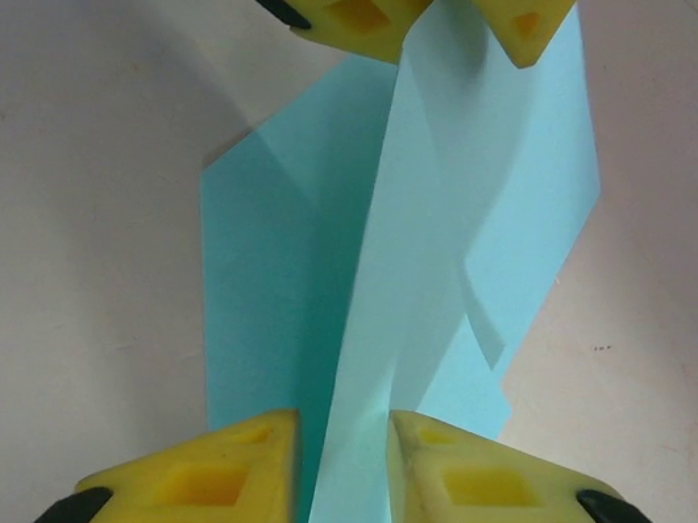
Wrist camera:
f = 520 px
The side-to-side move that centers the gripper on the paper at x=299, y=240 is 1.3 cm to the left.
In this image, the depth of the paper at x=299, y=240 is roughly 14.1 cm.
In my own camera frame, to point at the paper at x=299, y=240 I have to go up.
